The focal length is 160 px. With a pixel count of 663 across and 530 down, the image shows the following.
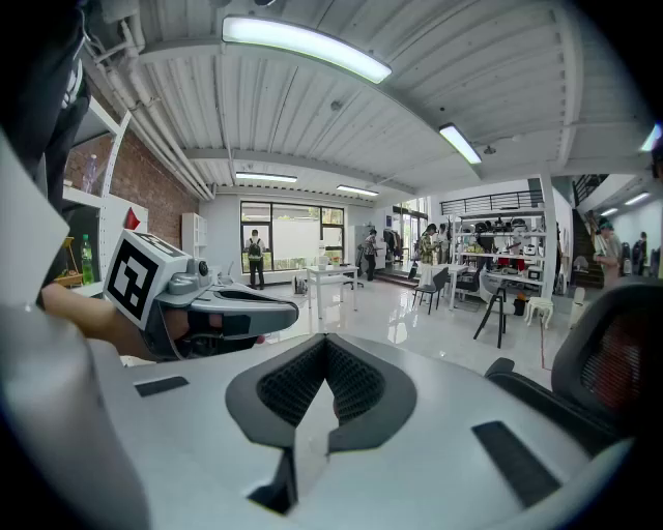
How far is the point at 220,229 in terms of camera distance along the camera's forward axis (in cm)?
384.3

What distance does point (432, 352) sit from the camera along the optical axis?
4.600 feet

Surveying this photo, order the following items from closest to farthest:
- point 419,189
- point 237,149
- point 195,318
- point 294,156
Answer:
point 195,318 → point 237,149 → point 294,156 → point 419,189

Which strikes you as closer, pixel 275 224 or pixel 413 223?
pixel 275 224

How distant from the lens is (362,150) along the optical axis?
247.9 cm

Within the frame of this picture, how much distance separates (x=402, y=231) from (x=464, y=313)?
4.163m

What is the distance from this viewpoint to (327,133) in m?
2.006

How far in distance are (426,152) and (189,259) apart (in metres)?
3.501

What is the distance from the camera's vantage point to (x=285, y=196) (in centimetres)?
442.9

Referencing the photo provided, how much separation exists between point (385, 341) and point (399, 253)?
4897 millimetres

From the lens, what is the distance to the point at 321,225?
5.442m

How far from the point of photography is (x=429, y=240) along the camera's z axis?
113.59 inches

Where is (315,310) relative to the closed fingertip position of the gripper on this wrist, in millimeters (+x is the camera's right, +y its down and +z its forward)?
(-233, 908, 2724)

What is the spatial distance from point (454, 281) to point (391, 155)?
8.505 feet

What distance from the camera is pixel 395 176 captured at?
10.473 ft

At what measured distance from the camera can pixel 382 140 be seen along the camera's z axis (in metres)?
2.123

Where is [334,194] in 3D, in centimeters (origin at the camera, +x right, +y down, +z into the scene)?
(19.6, -218.4, 506.8)

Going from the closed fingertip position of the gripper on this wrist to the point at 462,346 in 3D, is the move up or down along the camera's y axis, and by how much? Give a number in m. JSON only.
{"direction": "down", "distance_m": 0.992}

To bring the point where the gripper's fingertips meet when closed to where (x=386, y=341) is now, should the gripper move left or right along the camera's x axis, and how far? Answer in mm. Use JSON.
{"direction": "right", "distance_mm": 734}

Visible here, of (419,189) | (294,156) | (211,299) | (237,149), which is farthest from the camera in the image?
(419,189)

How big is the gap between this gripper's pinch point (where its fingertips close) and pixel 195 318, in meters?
0.111

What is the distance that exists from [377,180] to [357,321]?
3.258 meters

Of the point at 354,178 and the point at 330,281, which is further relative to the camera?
the point at 354,178

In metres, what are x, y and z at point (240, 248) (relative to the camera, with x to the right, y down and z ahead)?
(-2.582, -0.284, 4.276)

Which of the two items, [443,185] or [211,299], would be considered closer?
[211,299]

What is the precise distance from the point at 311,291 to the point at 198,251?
2.851 m

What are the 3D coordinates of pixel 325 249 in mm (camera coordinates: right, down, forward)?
(-91, -311, 5603)
